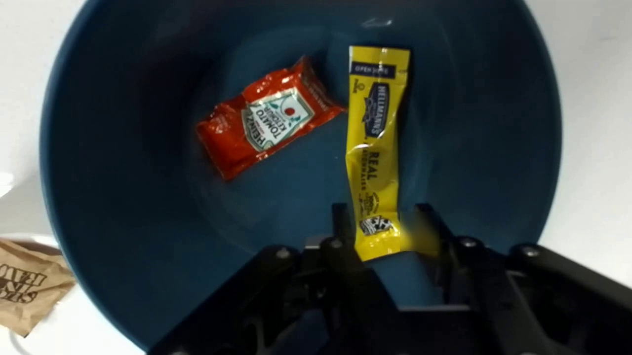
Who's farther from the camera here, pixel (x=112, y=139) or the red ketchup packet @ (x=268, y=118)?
the red ketchup packet @ (x=268, y=118)
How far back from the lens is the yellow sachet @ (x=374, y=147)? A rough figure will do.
about 18 centimetres
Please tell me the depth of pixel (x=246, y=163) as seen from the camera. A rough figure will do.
about 17 centimetres
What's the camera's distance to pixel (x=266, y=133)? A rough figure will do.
about 17 centimetres
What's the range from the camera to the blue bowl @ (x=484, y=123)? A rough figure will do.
about 16 centimetres
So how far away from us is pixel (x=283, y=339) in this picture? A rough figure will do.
about 11 centimetres
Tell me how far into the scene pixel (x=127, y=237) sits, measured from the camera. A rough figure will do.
about 14 centimetres
